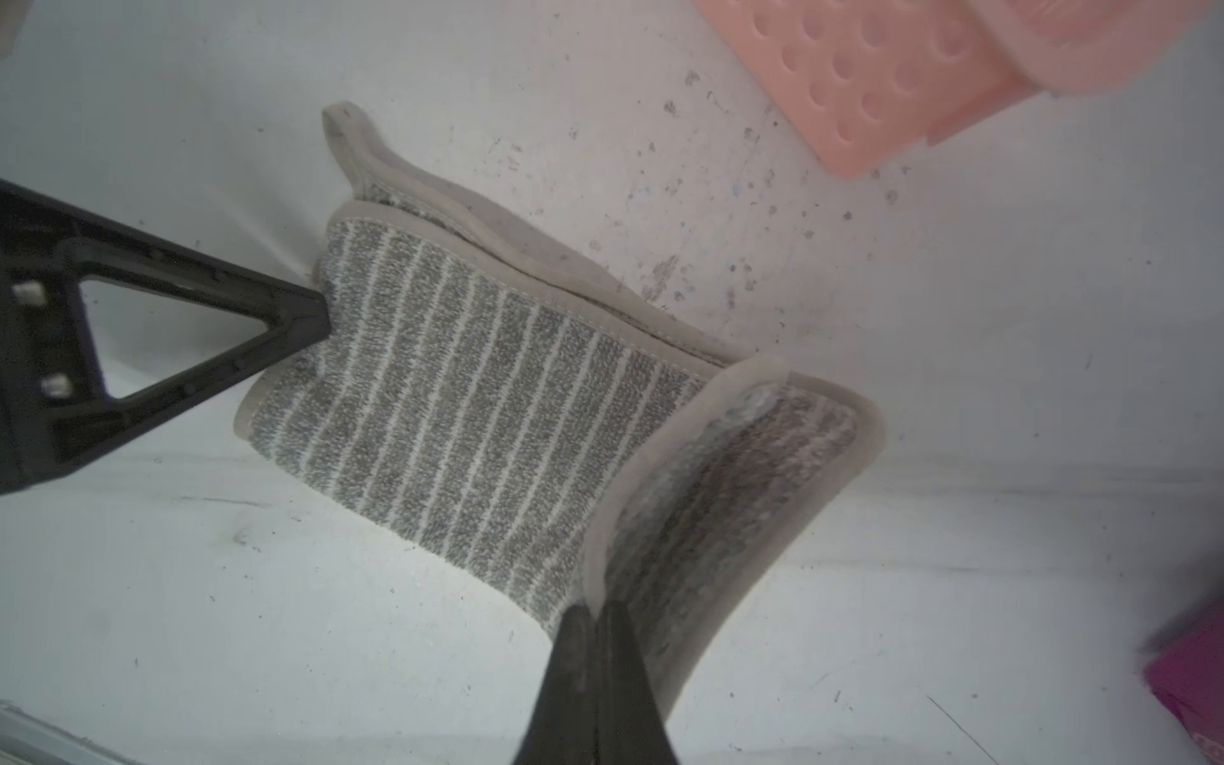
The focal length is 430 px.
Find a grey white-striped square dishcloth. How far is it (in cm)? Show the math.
Position in the image: (584, 450)
Edge pixels: (443, 557), (604, 276)
Size in pixels = sqrt((604 - 443)**2 + (557 - 276)**2) = 324 px
Physical size ~ 12.6 cm
Distance from the camera = focal length * physical size / size in pixels = 430 * 12.6 / 324 = 16.7 cm
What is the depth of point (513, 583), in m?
0.176
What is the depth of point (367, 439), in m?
0.170
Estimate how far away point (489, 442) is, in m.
0.171
